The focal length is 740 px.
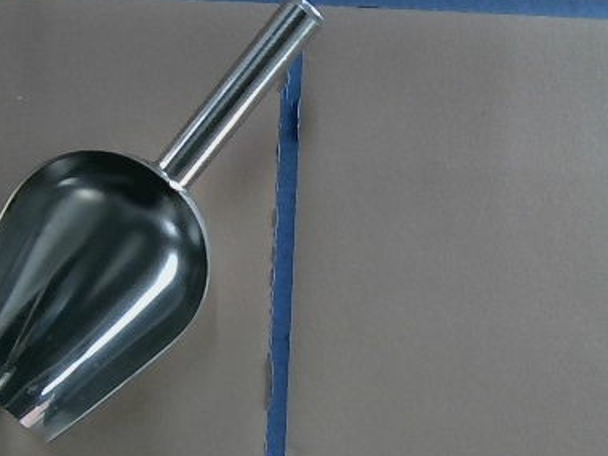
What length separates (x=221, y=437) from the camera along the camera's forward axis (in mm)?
368

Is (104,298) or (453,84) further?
(453,84)

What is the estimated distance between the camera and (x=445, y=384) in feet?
1.223

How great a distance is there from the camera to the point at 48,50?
1.209 feet

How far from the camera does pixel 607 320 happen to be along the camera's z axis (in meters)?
0.376

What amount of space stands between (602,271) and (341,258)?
0.132m

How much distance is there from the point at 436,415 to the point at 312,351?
7.1 cm

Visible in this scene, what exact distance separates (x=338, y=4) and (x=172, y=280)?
159 millimetres

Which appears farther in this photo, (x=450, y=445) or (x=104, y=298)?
(x=450, y=445)

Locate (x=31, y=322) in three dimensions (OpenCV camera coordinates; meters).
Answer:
(-0.126, 0.044, 0.338)

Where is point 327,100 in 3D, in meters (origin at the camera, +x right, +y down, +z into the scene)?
(0.011, -0.063, 0.373)

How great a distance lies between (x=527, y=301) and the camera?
37.5 cm

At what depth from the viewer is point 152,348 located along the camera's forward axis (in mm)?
341

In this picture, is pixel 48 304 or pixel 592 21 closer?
pixel 48 304

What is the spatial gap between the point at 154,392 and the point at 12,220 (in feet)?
0.359

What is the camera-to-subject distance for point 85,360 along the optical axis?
340 mm

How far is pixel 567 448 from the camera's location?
0.374 metres

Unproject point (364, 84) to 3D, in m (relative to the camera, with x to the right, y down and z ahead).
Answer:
(0.030, -0.071, 0.374)

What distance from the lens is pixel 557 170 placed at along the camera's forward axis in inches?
14.83

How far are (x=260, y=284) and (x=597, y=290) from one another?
17.1cm

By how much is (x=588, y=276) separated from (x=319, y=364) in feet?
0.469
